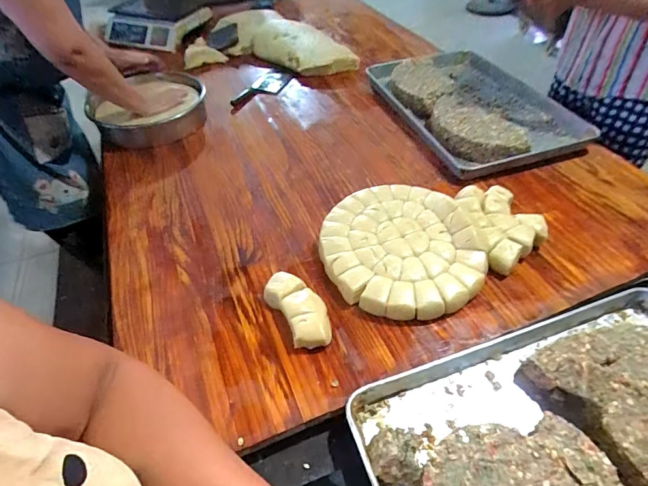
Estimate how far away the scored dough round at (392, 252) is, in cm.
77.2
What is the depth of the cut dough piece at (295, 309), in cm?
69.2
